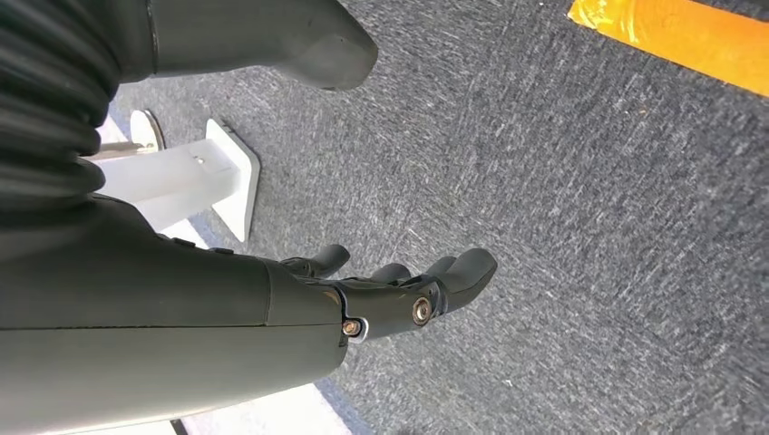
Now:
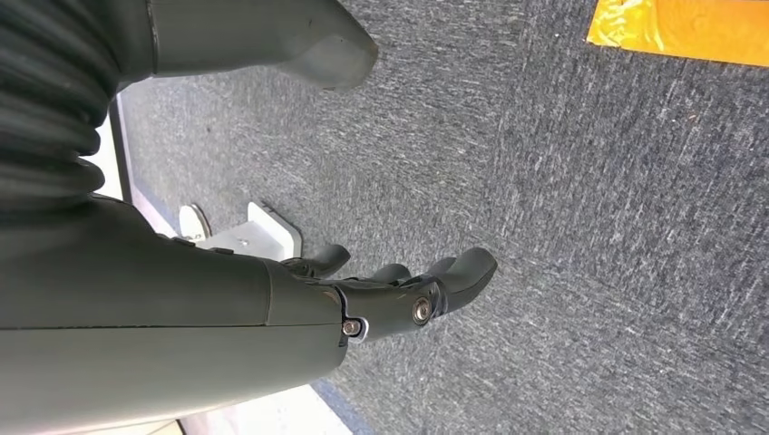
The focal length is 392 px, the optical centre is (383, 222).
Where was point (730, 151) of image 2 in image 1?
[665, 150]
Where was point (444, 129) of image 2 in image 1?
[417, 78]
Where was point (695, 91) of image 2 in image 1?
[650, 88]
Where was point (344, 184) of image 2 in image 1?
[309, 117]
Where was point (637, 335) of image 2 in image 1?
[553, 299]
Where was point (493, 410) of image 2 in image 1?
[421, 348]
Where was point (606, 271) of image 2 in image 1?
[540, 240]
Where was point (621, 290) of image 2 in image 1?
[549, 258]
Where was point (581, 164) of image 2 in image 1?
[538, 138]
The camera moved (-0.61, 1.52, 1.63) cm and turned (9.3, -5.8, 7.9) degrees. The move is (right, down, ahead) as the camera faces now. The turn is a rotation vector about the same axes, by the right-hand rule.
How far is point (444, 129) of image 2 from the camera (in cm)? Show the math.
In image 1: (417, 78)
Lens distortion: small
Without the rotation = (417, 78) rotated by (-9.3, 5.8, -7.9) degrees = (440, 140)
Shift in y = 140 - 129 = 11 px
Pixels from centre = 140 - 222 = -82 px
Depth = (focal length * move down - pixels from centre * move ahead) / shift = (392 * 1.52 - (-82) * 1.63) / 11 = (595.84 - (-133.66)) / 11 = 729.5 / 11 = 66.3 cm
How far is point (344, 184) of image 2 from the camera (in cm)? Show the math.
In image 1: (309, 117)
Lens distortion: small
Without the rotation = (309, 117) rotated by (-9.3, 5.8, -7.9) degrees = (342, 192)
Shift in y = 192 - 184 = 8 px, too small to triangulate
Depth by eye: about 91.0 cm
